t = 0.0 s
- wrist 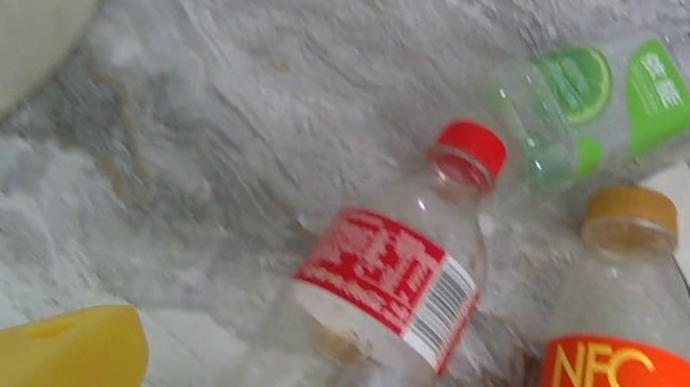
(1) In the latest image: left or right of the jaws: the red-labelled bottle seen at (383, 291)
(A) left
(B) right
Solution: (A)
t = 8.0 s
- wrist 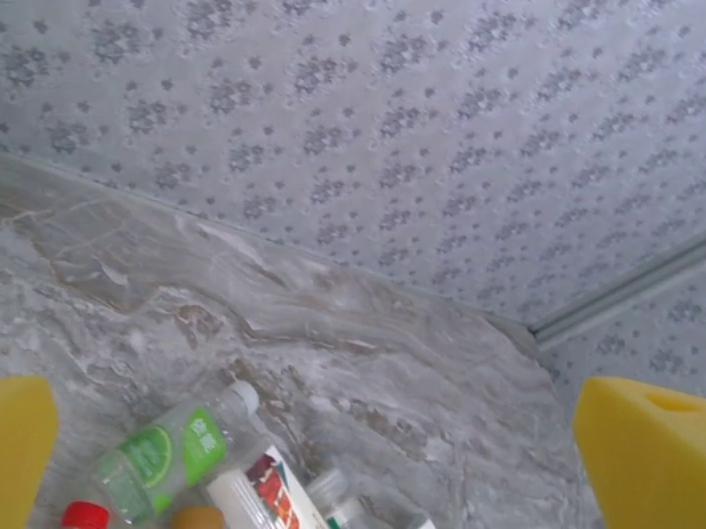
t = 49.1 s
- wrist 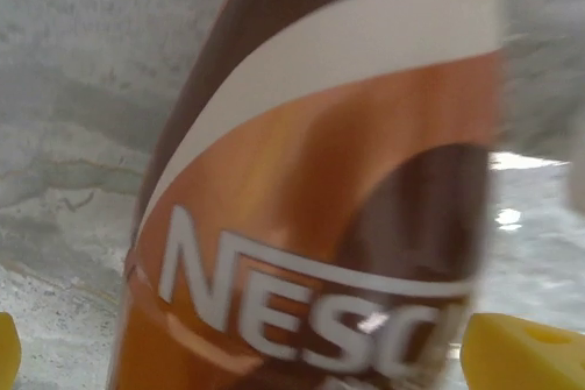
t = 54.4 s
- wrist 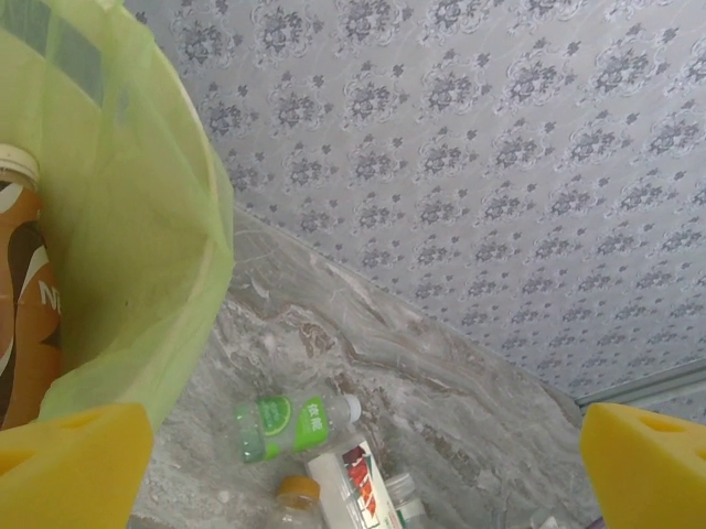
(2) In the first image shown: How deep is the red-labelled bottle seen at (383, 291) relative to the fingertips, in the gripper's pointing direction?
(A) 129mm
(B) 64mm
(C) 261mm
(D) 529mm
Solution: (B)
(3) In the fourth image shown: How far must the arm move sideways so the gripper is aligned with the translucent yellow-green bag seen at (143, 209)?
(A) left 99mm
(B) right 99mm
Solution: (A)
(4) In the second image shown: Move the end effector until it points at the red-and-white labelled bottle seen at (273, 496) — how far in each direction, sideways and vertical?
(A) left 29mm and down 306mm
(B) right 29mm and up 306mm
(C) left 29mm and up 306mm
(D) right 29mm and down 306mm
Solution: (A)
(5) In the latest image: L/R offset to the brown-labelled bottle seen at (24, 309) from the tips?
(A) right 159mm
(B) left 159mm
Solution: (B)
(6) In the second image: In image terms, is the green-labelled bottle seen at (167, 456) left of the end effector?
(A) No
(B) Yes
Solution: (B)
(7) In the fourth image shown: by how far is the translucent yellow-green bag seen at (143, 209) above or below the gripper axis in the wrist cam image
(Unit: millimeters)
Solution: Up 11mm
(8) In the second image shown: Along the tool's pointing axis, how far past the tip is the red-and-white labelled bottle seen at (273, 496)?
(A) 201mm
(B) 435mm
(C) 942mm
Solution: (A)
